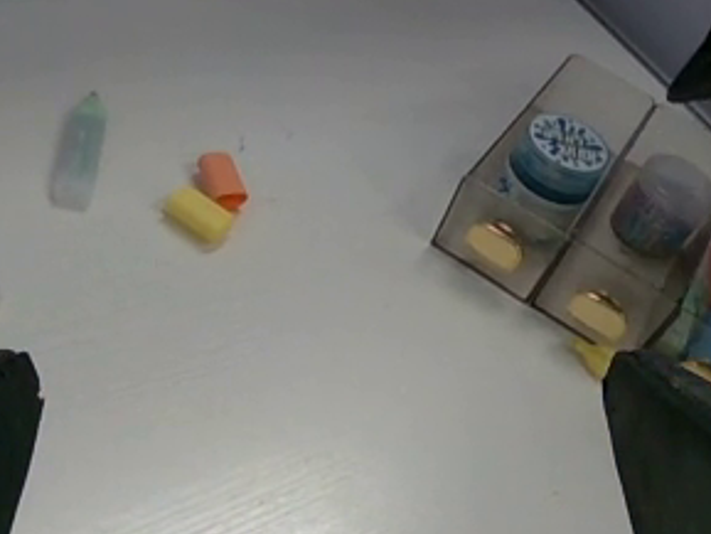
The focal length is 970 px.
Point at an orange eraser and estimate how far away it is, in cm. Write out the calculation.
Position in the image: (220, 180)
Edge pixels: (207, 154), (236, 211)
Span in pixels = sqrt((236 - 207)**2 + (211 - 154)**2) = 64 px
True span ~ 4.4 cm
Depth = focal length * true span / span in pixels = 970 * 4.4 / 64 = 66.7 cm
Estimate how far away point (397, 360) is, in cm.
58.3
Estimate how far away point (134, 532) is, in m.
0.461
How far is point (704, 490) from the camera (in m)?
0.109
